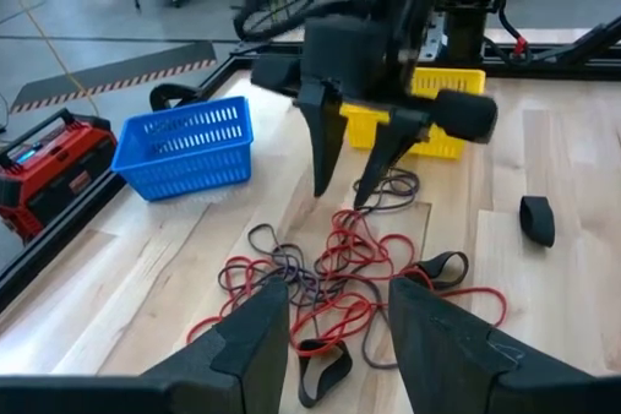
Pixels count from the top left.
In this photo, the way the yellow basket seen at 464,80 must go, left or right, to reach the blue basket seen at 159,169 is left.
The way the yellow basket seen at 464,80 must go, vertically in the frame, to land at the blue basket seen at 159,169 is down.
